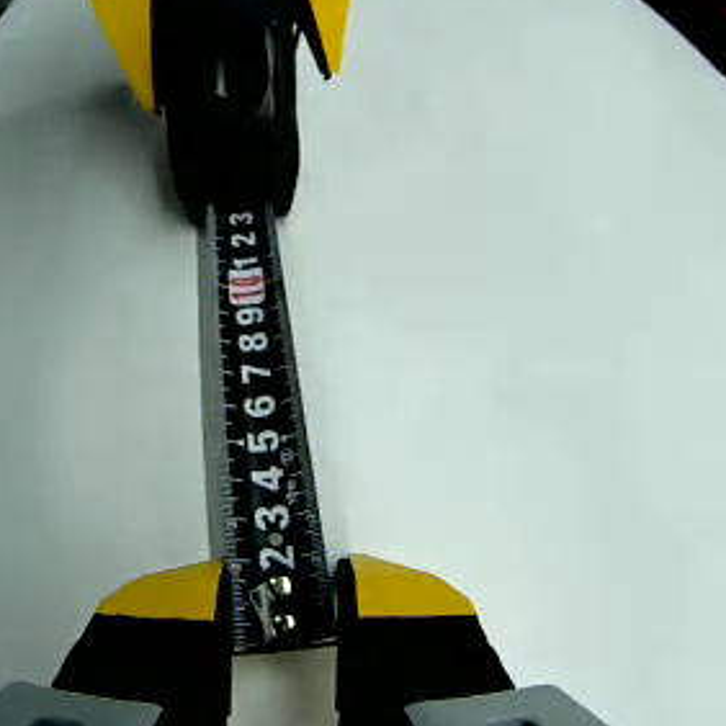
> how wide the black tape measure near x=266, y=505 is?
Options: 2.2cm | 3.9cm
2.2cm
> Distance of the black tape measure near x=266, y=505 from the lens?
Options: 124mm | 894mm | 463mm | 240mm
124mm
